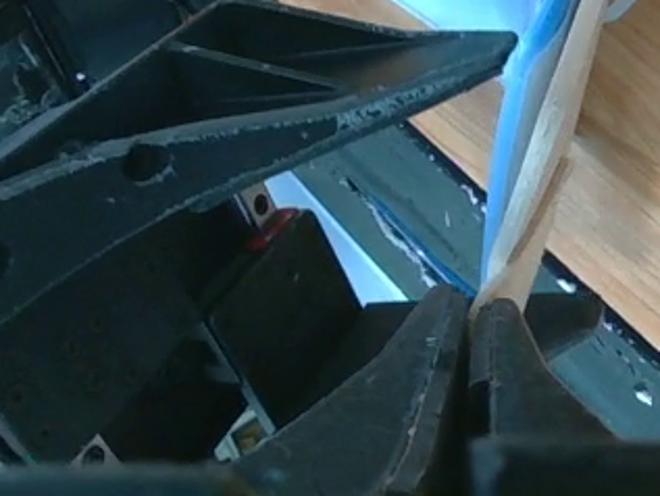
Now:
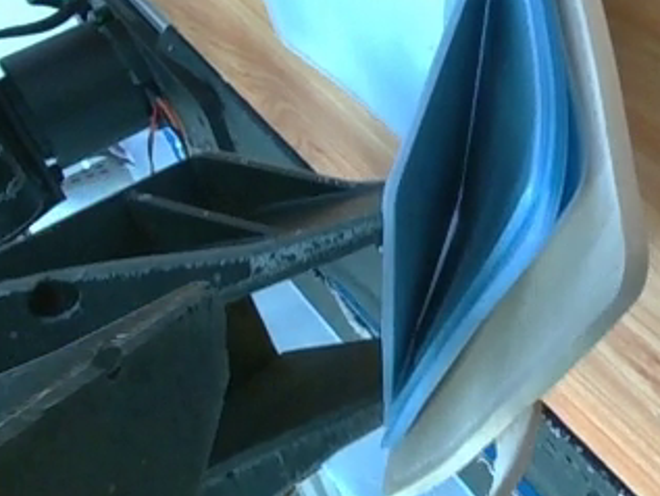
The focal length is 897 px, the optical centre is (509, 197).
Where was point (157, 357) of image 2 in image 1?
on the gripper
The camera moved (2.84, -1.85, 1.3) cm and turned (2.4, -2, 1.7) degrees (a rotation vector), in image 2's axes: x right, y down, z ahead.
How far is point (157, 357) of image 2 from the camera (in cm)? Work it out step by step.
In image 1: it moves with the camera, so can't triangulate
Depth by eye ~ 11.9 cm
